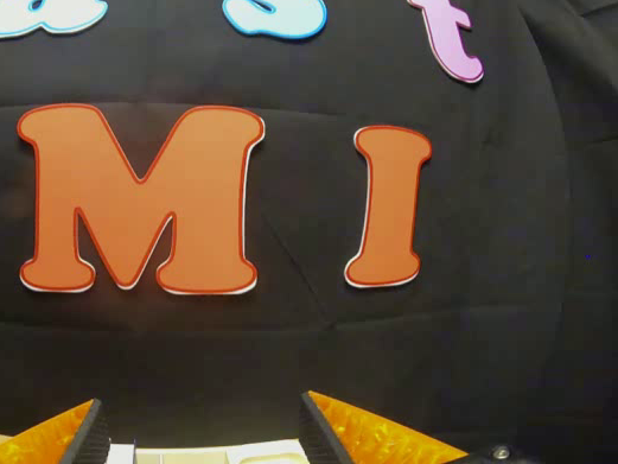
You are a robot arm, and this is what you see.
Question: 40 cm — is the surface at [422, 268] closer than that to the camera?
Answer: No

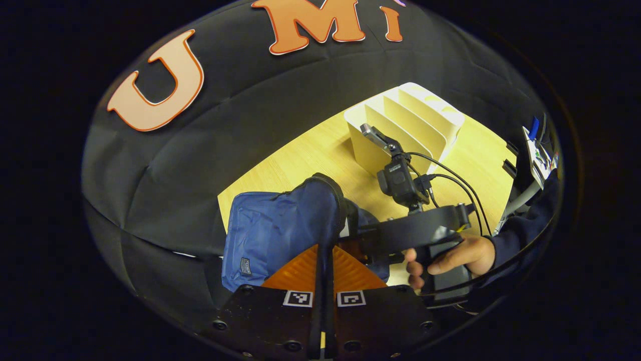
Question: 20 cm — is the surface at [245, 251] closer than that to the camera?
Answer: No

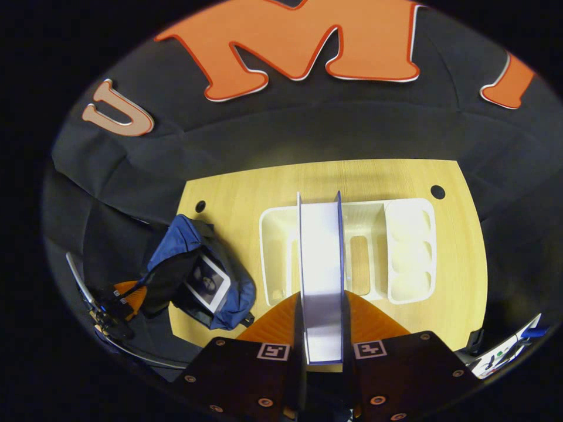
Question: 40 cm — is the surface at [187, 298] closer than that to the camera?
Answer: No

